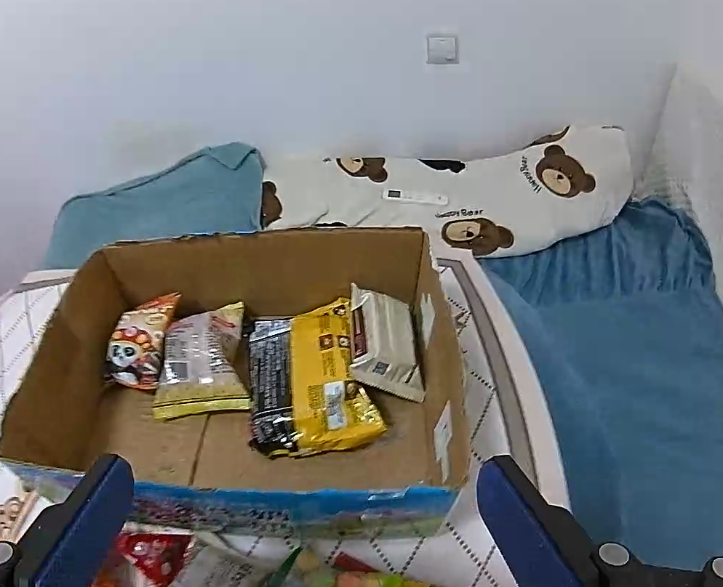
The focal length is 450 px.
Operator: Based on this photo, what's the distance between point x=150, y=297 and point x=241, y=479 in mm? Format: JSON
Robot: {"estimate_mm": 224}
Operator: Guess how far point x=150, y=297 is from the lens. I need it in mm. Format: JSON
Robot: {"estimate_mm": 443}
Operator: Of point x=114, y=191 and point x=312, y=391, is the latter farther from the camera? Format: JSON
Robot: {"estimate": false}
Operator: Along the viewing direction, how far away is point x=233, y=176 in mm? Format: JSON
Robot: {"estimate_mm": 1139}
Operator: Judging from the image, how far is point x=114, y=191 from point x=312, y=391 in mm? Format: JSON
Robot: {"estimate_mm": 1168}
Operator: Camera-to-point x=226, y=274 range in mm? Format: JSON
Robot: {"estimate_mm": 428}
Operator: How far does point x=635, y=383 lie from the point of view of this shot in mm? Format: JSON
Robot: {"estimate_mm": 751}
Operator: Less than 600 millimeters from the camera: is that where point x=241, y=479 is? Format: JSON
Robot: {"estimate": true}
